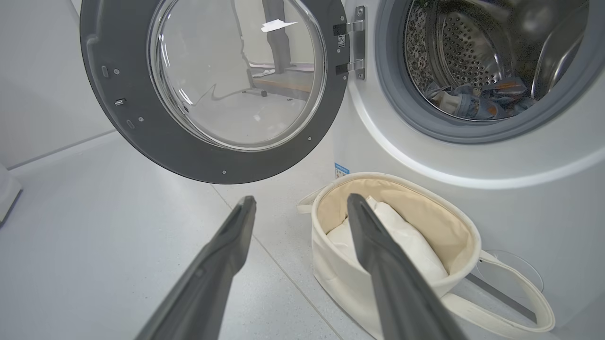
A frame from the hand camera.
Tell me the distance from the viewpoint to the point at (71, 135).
approximately 1.570 meters
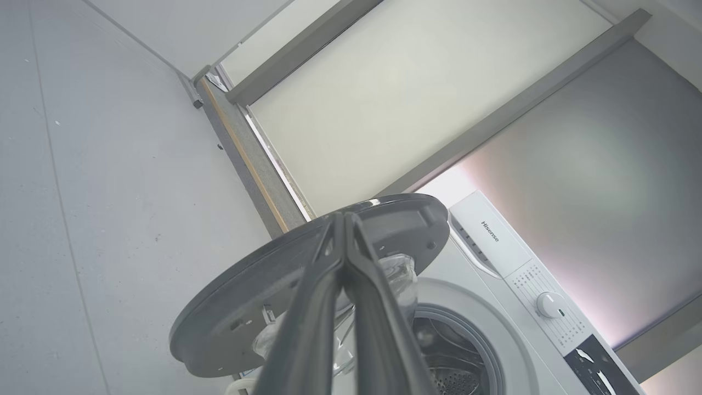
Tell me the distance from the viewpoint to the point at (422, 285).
approximately 0.645 meters
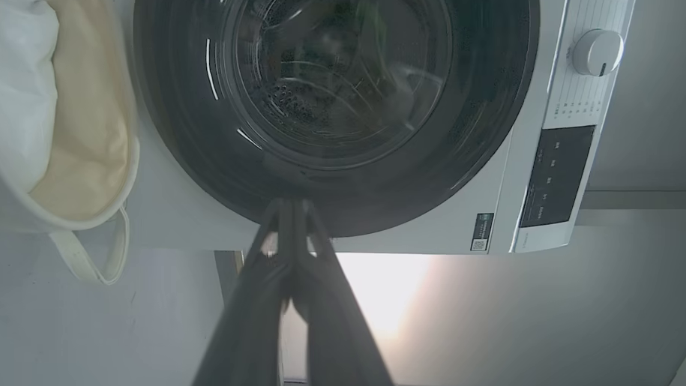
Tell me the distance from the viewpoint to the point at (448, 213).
approximately 0.568 meters
